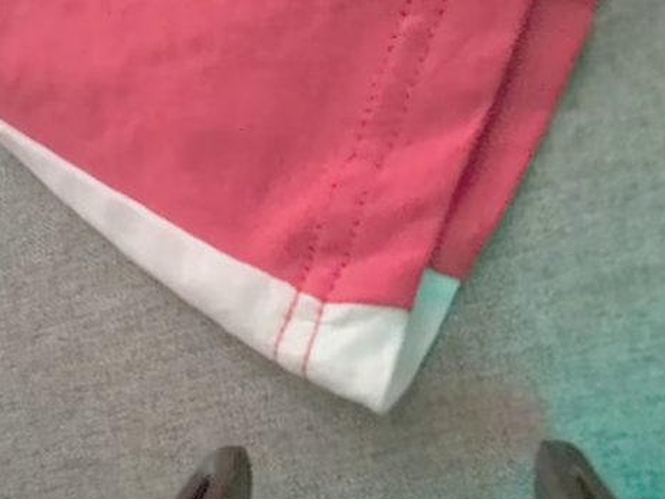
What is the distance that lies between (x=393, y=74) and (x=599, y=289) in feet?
0.169

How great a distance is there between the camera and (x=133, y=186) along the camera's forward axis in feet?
0.471

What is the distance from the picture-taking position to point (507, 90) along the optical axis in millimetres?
128

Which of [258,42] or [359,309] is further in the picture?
[258,42]

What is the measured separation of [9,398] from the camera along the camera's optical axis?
139 millimetres

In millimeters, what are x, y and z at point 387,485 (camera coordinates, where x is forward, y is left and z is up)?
(113, -9, -39)

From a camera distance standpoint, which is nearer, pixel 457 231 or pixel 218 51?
pixel 457 231

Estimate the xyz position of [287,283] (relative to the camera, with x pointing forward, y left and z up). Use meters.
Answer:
(0.127, 0.008, -0.006)

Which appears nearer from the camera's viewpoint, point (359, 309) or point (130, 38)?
point (359, 309)

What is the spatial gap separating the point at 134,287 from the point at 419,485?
0.065 meters

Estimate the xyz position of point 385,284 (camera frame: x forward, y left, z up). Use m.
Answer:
(0.120, -0.009, -0.006)

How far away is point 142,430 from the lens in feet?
0.421

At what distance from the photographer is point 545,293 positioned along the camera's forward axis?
0.384 feet

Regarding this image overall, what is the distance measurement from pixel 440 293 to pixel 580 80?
1.69 inches

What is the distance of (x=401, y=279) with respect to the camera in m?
0.120

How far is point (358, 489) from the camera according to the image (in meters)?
0.115

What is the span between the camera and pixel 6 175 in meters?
0.159

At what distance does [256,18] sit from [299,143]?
0.083 feet

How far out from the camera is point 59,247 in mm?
147

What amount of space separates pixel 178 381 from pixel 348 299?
1.38 inches

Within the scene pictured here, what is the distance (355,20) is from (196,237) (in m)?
0.048
